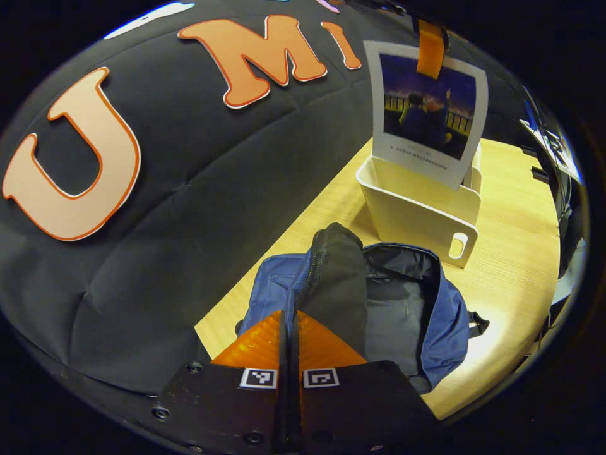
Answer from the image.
<question>how far away is point (391, 162) from the camera in this shot
(A) 24.9 centimetres
(B) 36.0 centimetres
(C) 17.2 centimetres</question>
<answer>(B) 36.0 centimetres</answer>
<question>Looking at this photo, would you say the blue schoolbag @ (434, 316) is nearer to the camera than point (349, 134)?
(A) No
(B) Yes</question>
<answer>(B) Yes</answer>
<question>How far away does the book @ (427, 107) sit from the point where this was shot?
(A) 68.7 centimetres
(B) 39.2 centimetres
(C) 22.3 centimetres</question>
<answer>(C) 22.3 centimetres</answer>
<question>Between point (349, 134) and point (261, 169), what's the distance?
(A) 39.8 centimetres
(B) 20.7 centimetres</question>
<answer>(A) 39.8 centimetres</answer>
